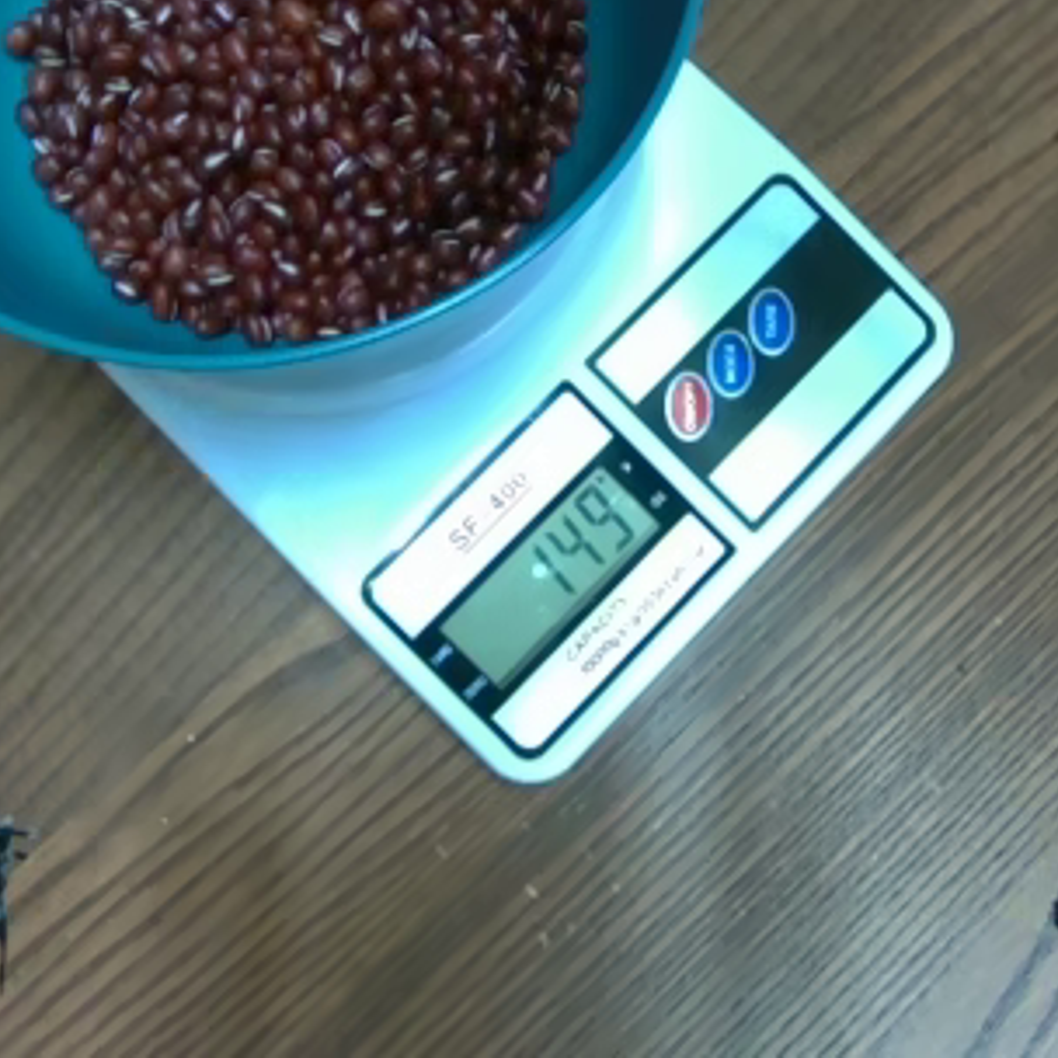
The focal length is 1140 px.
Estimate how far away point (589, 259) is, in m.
0.265
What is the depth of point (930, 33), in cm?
30.3
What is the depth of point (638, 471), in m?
0.261
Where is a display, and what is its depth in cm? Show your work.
Position in the image: (579, 548)
Edges: (469, 656), (629, 496)
Apparent size = sqrt((629 - 469)^2 + (656 - 496)^2) = 226 px
Physical size: about 5.1 cm
Depth = focal length * physical size / apparent size = 1140 * 5.1 / 226 = 25.7 cm
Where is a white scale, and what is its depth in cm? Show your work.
Position in the image: (530, 478)
Edges: (318, 588), (771, 135)
Apparent size = sqrt((771 - 318)^2 + (588 - 135)^2) = 641 px
Physical size: about 15.1 cm
Depth = focal length * physical size / apparent size = 1140 * 15.1 / 641 = 26.9 cm
